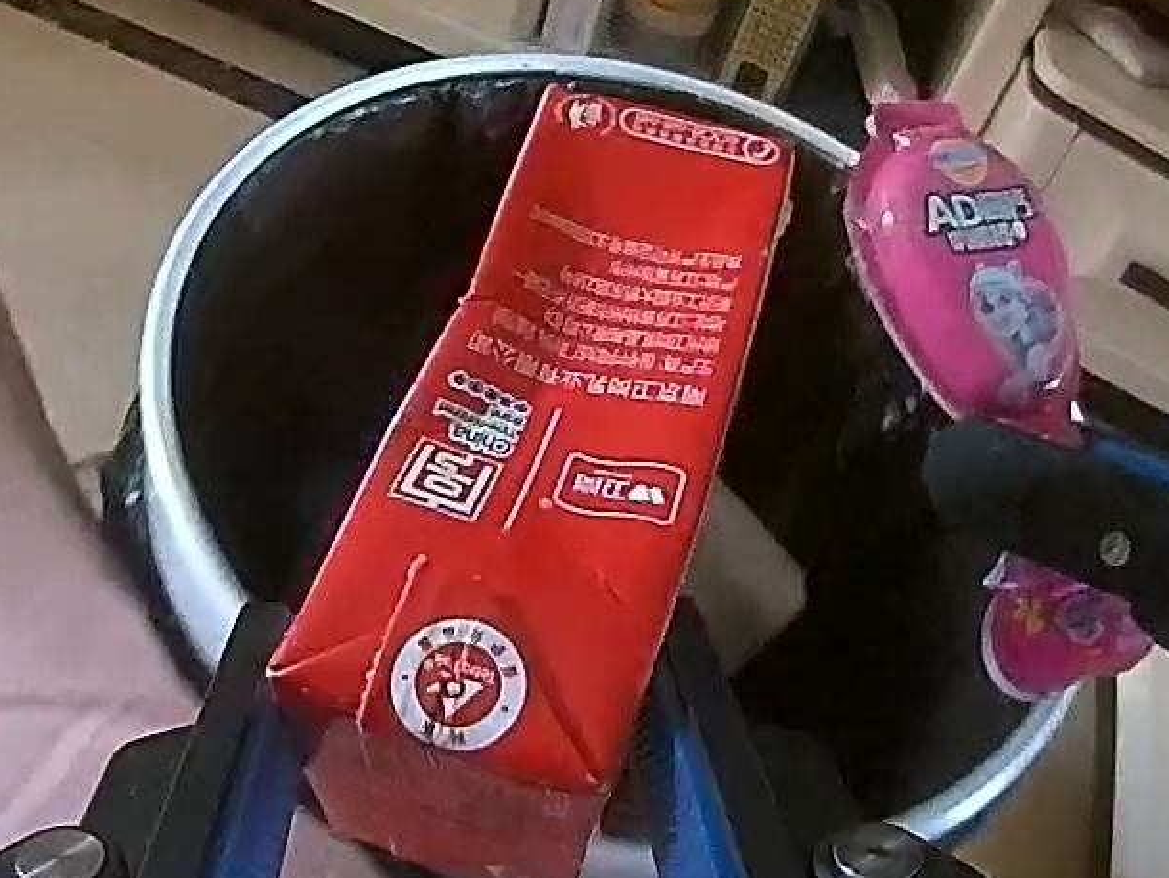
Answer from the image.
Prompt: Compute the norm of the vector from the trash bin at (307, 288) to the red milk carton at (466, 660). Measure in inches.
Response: 6.6

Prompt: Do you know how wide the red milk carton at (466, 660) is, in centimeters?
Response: 3.1

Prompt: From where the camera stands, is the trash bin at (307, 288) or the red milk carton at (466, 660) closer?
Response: red milk carton

